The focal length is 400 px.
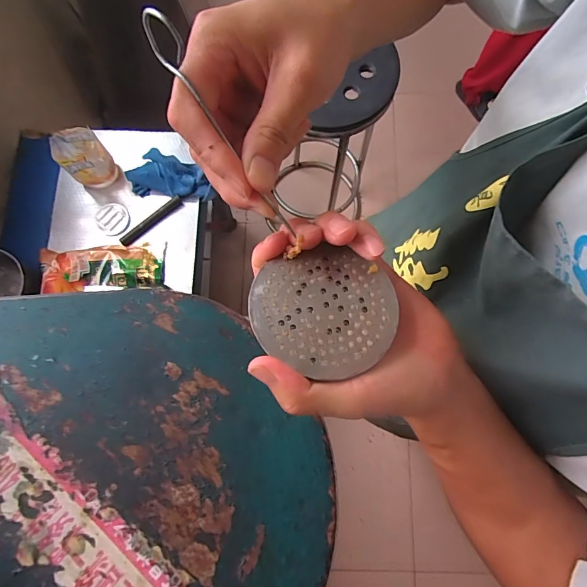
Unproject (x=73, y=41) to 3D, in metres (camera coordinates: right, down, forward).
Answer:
(-0.736, -0.841, 1.333)

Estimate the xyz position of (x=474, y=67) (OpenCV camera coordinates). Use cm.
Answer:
(67.5, -84.2, 148.6)

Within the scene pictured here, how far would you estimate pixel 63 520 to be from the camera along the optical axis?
10.24 inches

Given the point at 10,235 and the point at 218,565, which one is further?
the point at 10,235

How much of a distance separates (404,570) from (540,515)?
125.9 cm

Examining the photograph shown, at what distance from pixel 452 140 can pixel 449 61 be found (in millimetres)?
363

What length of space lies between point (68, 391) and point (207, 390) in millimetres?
98

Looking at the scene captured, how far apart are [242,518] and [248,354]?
10.7cm

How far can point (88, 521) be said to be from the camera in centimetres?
26.0

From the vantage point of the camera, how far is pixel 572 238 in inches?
9.75

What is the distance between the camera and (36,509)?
0.859 feet

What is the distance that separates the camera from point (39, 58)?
1.274 metres

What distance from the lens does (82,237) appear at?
1002mm

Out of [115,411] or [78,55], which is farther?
[78,55]

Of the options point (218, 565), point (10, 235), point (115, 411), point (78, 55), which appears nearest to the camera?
point (218, 565)

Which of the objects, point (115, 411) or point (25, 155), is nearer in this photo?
point (115, 411)

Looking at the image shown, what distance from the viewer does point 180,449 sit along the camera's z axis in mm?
274

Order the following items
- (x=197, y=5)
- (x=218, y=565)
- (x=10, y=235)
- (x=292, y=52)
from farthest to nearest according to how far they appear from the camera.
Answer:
(x=197, y=5), (x=10, y=235), (x=218, y=565), (x=292, y=52)

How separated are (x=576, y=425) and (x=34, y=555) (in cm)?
34.6

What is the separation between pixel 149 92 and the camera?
1.630 m

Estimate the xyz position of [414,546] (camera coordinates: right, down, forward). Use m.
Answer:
(0.391, 0.818, 1.290)

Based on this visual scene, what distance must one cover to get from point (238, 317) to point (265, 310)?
0.083m

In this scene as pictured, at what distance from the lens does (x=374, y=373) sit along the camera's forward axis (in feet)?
0.704
